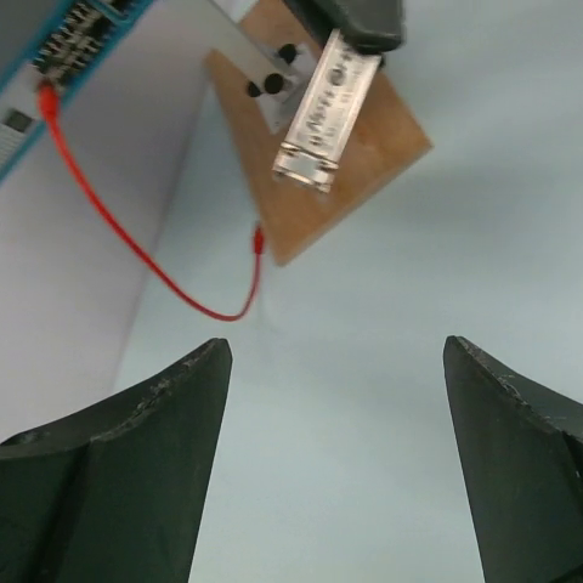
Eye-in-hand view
lateral correction for the brown wooden board located at column 388, row 140 - Right.
the port located at column 72, row 47 left-right offset from the jaws - Left: 0.185m.
the port located at column 72, row 47 forward separation from the gripper tips along the gripper's axis - 0.260m.
gripper advance to level with the brown wooden board located at column 388, row 140 - 0.368m.
